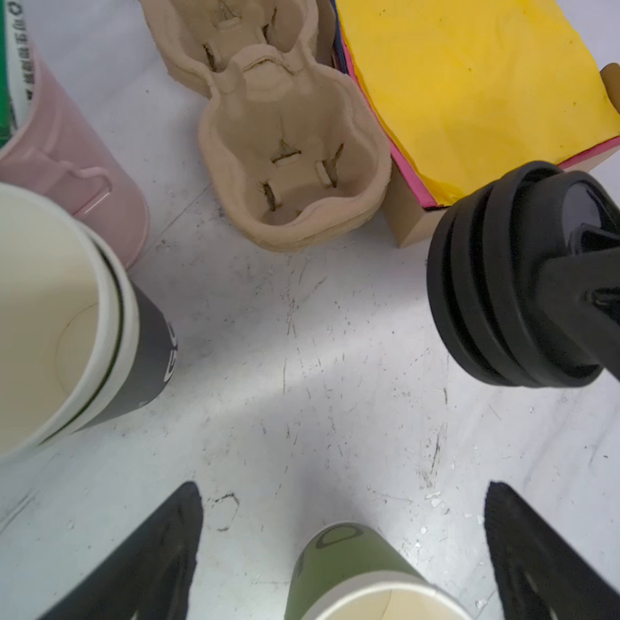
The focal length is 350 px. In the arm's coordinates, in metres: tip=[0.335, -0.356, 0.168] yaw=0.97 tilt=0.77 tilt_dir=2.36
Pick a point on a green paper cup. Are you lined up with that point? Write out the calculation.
Green paper cup: pixel (355, 579)
Where the gripper would land, going straight down: (313, 451)
Gap right in the image ≈ 0.010 m
Gap up in the image ≈ -0.036 m
Image right, in the arm's axes = (cos(yaw), sin(yaw)) = (cos(0.97), sin(0.97)) = (0.565, 0.825)
Image up, in the arm's axes = (-sin(yaw), cos(yaw)) = (-0.825, 0.565)
Move = gap right × image right + gap up × image up = 0.010 × (0.565, 0.825) + (-0.036) × (-0.825, 0.565) = (0.035, -0.012) m
New position = tip + move = (0.335, -0.356) + (0.035, -0.012) = (0.370, -0.368) m
Length of the move = √(0.035² + (-0.012)²) = 0.037 m
Lined up (within 0.02 m)? 0.037 ≥ 0.02, so no
